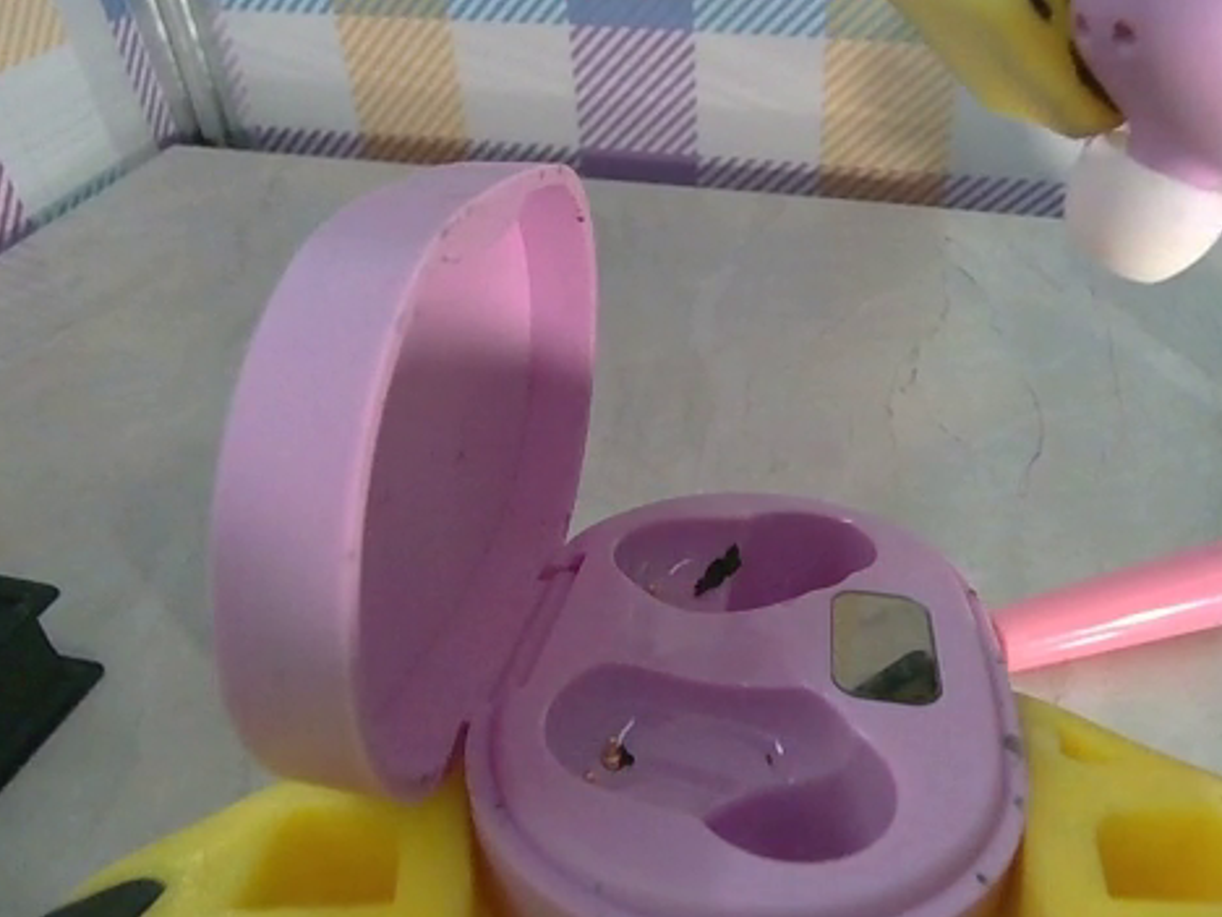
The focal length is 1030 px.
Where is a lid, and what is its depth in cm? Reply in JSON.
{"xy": [406, 429], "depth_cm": 7.3}
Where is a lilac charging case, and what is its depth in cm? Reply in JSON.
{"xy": [724, 717], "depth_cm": 7.6}
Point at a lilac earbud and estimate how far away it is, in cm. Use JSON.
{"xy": [1194, 27], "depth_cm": 6.1}
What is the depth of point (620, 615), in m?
0.08
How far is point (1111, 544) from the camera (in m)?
0.40
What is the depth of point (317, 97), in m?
0.77
